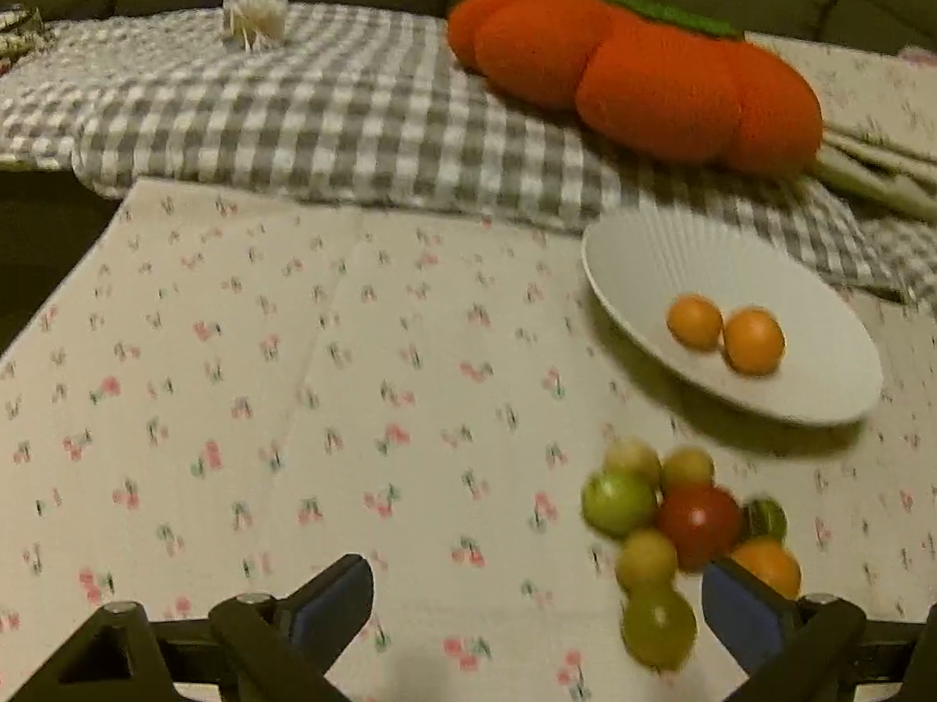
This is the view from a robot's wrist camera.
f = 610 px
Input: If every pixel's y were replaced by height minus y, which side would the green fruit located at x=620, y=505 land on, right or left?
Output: right
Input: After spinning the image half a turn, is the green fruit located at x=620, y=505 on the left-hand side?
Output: yes
